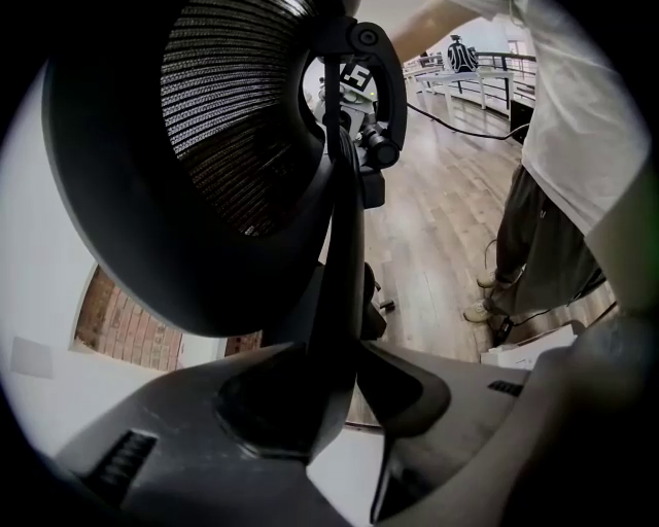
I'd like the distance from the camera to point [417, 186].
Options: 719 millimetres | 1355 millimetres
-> 1355 millimetres
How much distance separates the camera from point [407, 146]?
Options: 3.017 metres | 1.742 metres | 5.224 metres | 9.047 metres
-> 1.742 metres
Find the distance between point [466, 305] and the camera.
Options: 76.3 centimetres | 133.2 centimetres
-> 76.3 centimetres
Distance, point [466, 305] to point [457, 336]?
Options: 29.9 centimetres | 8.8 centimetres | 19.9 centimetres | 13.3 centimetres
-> 19.9 centimetres
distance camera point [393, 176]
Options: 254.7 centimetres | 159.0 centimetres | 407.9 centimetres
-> 159.0 centimetres
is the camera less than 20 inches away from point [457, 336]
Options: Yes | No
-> No
